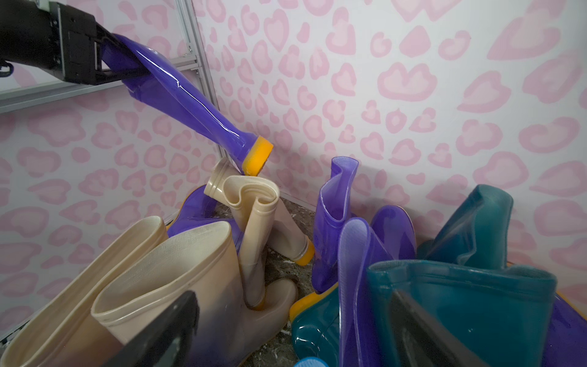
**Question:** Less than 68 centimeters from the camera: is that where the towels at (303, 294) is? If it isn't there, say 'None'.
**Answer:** None

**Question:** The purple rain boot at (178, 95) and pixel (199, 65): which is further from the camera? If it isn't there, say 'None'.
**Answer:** pixel (199, 65)

